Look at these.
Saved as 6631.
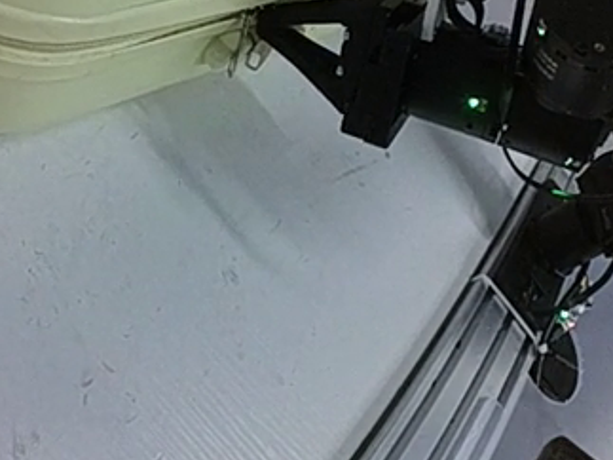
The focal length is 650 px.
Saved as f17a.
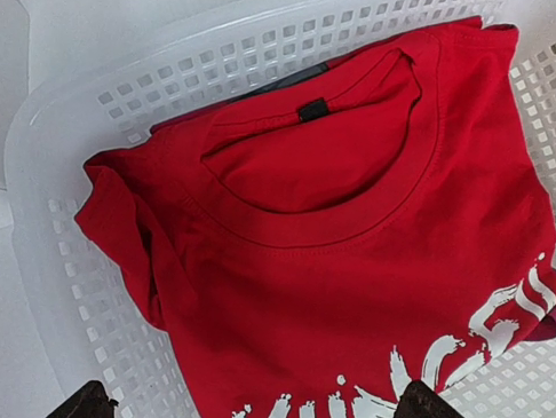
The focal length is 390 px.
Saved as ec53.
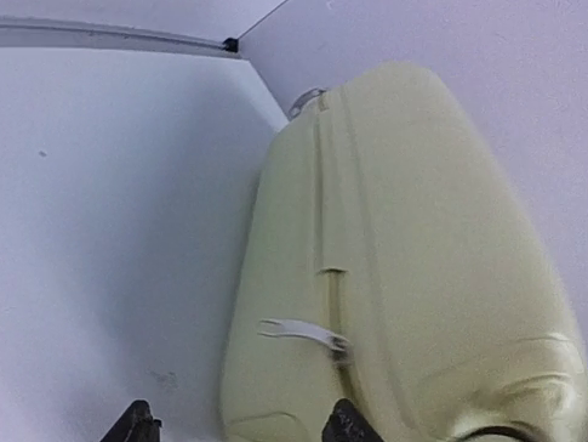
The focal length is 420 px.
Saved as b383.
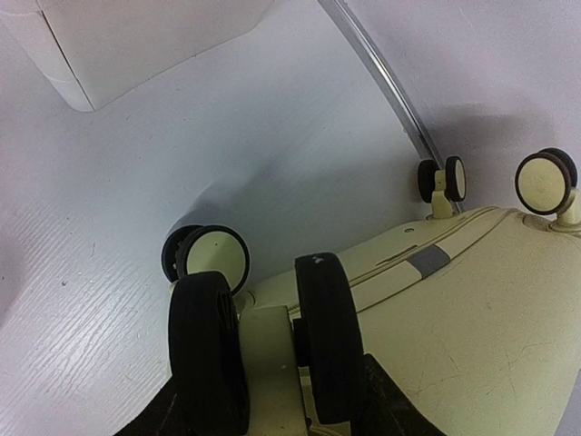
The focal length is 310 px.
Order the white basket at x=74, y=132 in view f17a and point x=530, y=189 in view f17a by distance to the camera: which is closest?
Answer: The white basket at x=74, y=132 in view f17a
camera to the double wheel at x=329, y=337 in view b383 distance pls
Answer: 6.8 centimeters
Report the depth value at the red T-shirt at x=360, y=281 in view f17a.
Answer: 21.3 centimeters
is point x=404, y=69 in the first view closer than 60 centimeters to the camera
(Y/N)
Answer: Y
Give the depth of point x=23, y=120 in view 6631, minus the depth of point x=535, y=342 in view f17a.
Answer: 10.1 centimeters
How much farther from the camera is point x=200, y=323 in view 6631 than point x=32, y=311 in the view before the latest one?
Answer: 20.1 centimeters
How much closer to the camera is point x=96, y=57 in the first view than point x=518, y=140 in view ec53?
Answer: 30.6 centimeters
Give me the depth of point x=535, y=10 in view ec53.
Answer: 52.0 centimeters
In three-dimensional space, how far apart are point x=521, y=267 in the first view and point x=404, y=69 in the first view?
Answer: 32.5 centimeters
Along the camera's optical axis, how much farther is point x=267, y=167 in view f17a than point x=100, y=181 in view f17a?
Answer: 3.3 centimeters
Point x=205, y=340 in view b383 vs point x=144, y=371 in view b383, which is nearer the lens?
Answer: Point x=205, y=340 in view b383
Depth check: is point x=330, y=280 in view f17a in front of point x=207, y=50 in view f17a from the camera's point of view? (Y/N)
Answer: N
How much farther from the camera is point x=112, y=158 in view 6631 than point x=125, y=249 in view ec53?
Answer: 13.3 centimeters
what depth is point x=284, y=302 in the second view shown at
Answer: 21.1 centimeters
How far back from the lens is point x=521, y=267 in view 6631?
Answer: 58.0 centimeters
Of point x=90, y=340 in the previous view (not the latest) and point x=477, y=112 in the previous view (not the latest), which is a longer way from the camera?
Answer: Point x=477, y=112 in the previous view (not the latest)
